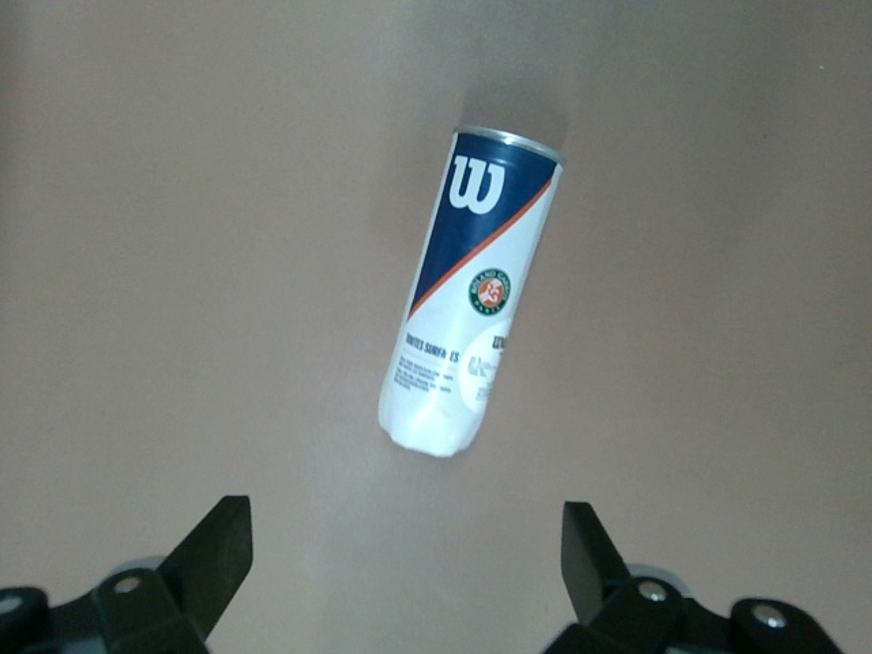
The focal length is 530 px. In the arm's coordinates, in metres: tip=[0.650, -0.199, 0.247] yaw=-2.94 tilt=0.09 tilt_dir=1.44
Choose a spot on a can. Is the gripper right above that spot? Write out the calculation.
Can: pixel (466, 297)
Spot straight below the gripper: (432, 382)
Gap right in the image ≈ 0.022 m
Gap up in the image ≈ 0.055 m
Image right, in the arm's axes = (cos(yaw), sin(yaw)) = (cos(-2.94), sin(-2.94)) = (-0.980, -0.200)
Image up, in the arm's axes = (-sin(yaw), cos(yaw)) = (0.200, -0.980)
Move = gap right * image right + gap up * image up = 0.022 * (-0.980, -0.200) + 0.055 * (0.200, -0.980) = (-0.011, -0.058) m
Goal = tip + move = (0.650, -0.199) + (-0.011, -0.058) = (0.639, -0.257) m
Distance to move = sqrt((-0.011)^2 + (-0.058)^2) = 0.059 m
Lined up (within 0.02 m)? 0.059 >= 0.02, so no
